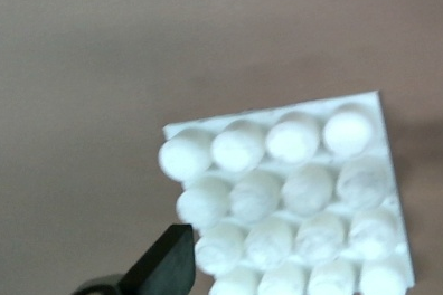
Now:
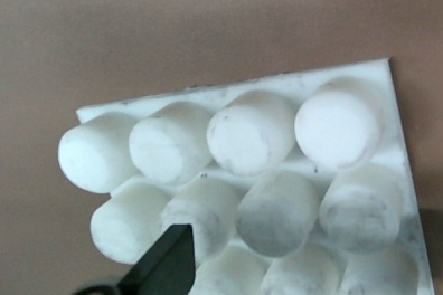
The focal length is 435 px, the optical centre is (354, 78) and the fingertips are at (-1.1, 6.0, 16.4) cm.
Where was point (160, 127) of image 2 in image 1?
[236, 136]
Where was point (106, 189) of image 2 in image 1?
[193, 178]
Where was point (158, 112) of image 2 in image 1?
[228, 126]
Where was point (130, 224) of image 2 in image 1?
[208, 201]
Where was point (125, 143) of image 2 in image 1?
[209, 147]
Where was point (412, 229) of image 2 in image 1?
[393, 196]
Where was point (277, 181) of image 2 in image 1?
[308, 169]
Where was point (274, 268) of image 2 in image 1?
[306, 225]
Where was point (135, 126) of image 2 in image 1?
[218, 136]
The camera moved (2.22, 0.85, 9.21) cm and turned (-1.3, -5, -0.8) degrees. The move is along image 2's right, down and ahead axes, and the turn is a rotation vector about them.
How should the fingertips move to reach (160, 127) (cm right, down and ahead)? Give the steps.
Same point in image 1: (236, 136)
Lens distortion: small
With the camera's turn undone = (236, 136) rotated by (1.3, 5, 0.8) degrees = (275, 124)
Parallax in x = 275 - 160 = 115 px
Pixels from centre = 275 - 354 = -79 px
Depth = (focal length * move right - pixels from centre * move ahead) / parallax = (435 * 2.22 - (-79) * 9.21) / 115 = (965.7 - (-727.59)) / 115 = 1693.29 / 115 = 14.7 cm
Right of the camera = (x - centre x) * depth / focal length = (160 - 354) * 14.7 / 435 = -6.6 cm
Down from the camera = (y - centre y) * depth / focal length = (127 - 78) * 14.7 / 435 = 1.7 cm
Offset = (right, down, depth) - fingertips = (-6.6, 1.7, 14.7) - (-1.1, 6.0, 16.4) = (-5.5, -4.3, -1.7) cm
Between the fingers? no
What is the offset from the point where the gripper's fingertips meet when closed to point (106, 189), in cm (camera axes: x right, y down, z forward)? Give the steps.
Same point in image 1: (193, 178)
Lens distortion: small
With the camera's turn undone = (193, 178) rotated by (1.3, 5, 0.8) degrees = (234, 163)
Parallax in x = 234 - 106 = 128 px
Pixels from centre = 234 - 354 = -120 px
Depth = (focal length * move right - pixels from centre * move ahead) / parallax = (435 * 2.22 - (-120) * 9.21) / 128 = (965.7 - (-1105.2)) / 128 = 2070.9 / 128 = 16.2 cm
Right of the camera = (x - centre x) * depth / focal length = (106 - 354) * 16.2 / 435 = -9.2 cm
Down from the camera = (y - centre y) * depth / focal length = (189 - 78) * 16.2 / 435 = 4.1 cm
Offset = (right, down, depth) - fingertips = (-9.2, 4.1, 16.2) - (-1.1, 6.0, 16.4) = (-8.1, -1.9, -0.2) cm
Between the fingers? no
